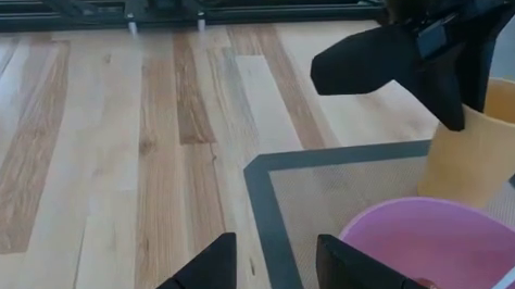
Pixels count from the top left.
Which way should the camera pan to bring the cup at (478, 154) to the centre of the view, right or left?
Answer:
right
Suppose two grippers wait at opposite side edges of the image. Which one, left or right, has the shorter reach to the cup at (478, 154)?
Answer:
right
